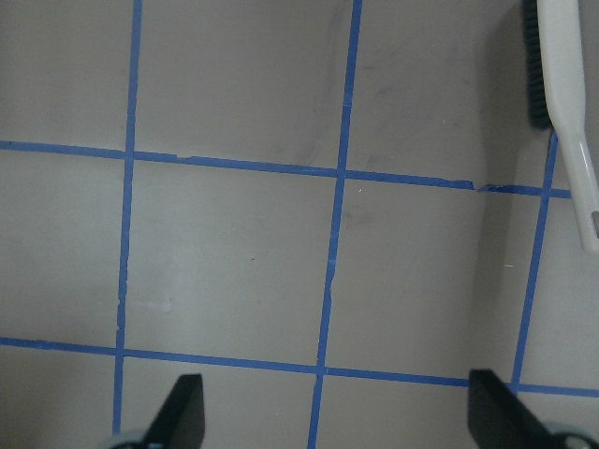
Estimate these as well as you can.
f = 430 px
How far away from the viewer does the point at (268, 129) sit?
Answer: 19.5 inches.
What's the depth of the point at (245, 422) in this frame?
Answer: 21.2 inches.
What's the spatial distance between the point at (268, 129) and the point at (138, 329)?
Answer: 11.3 inches.
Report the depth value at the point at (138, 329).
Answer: 20.6 inches.
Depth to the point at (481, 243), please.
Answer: 20.1 inches.
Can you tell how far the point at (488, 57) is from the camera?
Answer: 19.1 inches.
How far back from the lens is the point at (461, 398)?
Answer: 21.0 inches.
